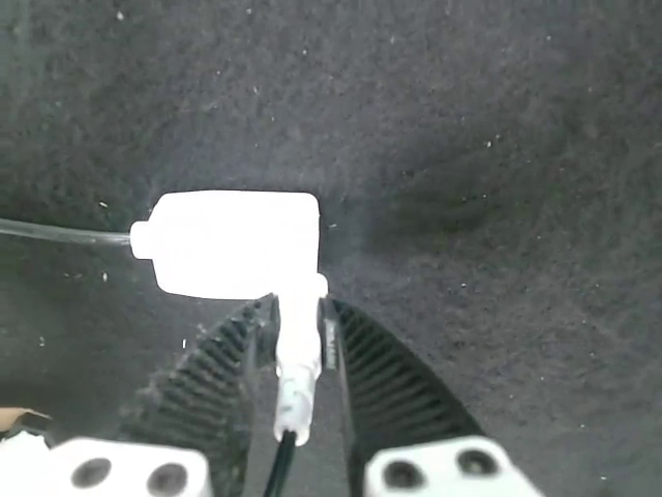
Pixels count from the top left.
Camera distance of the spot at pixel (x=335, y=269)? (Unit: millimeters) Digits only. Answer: 158
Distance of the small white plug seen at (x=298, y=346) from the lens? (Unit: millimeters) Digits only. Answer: 120
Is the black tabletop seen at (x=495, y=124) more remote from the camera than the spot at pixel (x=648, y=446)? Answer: no
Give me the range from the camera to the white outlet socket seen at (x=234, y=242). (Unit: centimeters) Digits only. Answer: 13.5
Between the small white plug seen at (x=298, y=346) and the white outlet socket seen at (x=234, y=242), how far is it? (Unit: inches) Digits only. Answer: 1.4
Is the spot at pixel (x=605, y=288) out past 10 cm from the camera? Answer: yes
